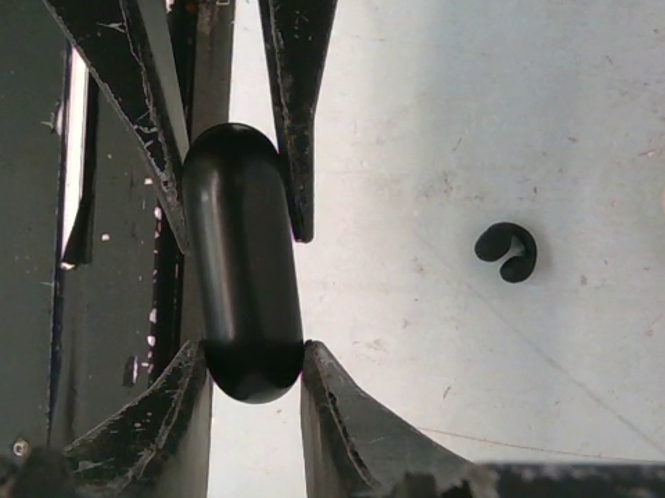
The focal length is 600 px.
Q1. Which is closer to the camera if you compare the spot at (x=82, y=231) and the spot at (x=294, y=118)? Tell me briefly.
A1. The spot at (x=294, y=118) is closer to the camera.

Q2. The spot at (x=104, y=444) and the spot at (x=200, y=186): how much farther off is the second one? Tell me briefly.
A2. I'd say 5.3 cm.

Q3. Checking: how far is the spot at (x=340, y=62) from my camera right now? Tell me briefly.
A3. About 29.2 cm.

